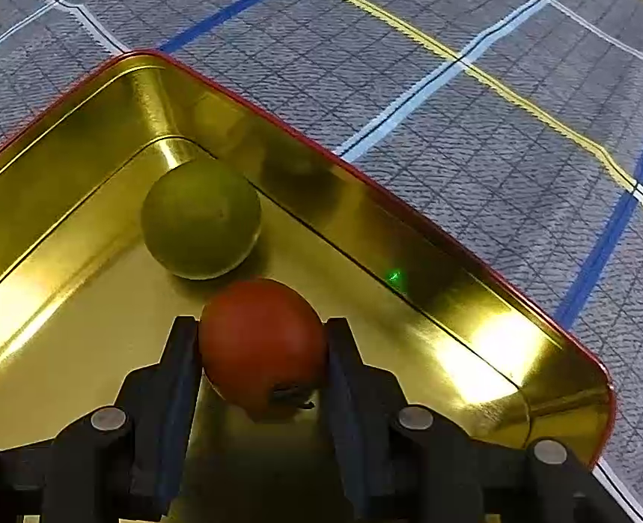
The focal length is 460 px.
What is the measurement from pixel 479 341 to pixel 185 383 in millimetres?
86

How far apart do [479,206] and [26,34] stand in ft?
0.818

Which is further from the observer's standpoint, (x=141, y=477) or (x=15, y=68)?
(x=15, y=68)

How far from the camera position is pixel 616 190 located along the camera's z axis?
0.172 meters

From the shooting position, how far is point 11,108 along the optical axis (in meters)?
0.176

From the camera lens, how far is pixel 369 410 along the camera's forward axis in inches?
3.49

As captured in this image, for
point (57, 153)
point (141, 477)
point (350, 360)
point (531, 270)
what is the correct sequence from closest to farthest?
point (141, 477) → point (350, 360) → point (57, 153) → point (531, 270)

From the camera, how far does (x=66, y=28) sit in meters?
0.196

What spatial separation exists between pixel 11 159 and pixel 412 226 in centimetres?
11.6

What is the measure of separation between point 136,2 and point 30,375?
197 mm

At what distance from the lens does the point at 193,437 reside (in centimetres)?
12.9

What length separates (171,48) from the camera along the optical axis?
0.636 ft

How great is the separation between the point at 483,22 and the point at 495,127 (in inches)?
3.02

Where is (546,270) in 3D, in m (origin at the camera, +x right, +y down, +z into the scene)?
(0.084, 0.005, 0.157)

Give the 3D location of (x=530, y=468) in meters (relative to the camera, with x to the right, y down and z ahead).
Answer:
(0.040, 0.039, 0.073)

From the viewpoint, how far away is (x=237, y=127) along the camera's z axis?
0.129m

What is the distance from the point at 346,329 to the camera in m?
0.118

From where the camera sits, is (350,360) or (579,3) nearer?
(350,360)

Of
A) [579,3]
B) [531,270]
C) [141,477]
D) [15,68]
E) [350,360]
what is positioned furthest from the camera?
[579,3]

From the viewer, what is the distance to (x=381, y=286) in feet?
0.491

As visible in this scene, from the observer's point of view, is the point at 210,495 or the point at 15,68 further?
the point at 15,68

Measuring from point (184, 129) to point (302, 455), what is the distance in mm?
115

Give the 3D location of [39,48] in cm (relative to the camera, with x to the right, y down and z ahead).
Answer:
(-14.7, -11.1, 19.0)
